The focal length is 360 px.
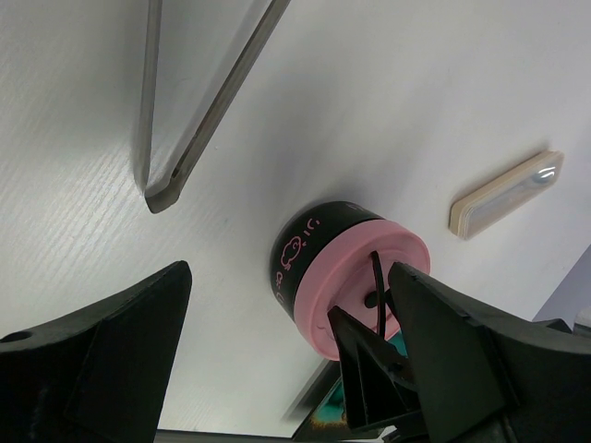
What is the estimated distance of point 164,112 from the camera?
0.718 feet

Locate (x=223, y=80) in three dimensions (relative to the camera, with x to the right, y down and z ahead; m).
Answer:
(-0.047, -0.092, 0.229)

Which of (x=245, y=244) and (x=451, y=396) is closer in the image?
(x=451, y=396)

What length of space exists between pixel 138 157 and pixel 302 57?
0.130m

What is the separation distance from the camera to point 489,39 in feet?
1.131

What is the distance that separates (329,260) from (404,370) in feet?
0.298

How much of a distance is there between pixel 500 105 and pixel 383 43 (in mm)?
195

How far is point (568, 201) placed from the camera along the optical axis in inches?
24.32

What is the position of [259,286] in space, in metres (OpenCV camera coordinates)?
(-0.033, 0.055, 0.320)

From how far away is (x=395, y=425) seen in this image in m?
0.188

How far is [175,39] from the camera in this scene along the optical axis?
0.674 ft

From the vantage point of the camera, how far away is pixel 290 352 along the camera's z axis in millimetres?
383

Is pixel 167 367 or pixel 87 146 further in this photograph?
pixel 87 146

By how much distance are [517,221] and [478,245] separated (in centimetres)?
9.2

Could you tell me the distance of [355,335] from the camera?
0.766 ft

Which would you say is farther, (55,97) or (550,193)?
(550,193)

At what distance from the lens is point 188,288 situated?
0.485 ft

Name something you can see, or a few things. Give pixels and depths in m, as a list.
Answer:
- dark side wall (300, 254): 0.278 m
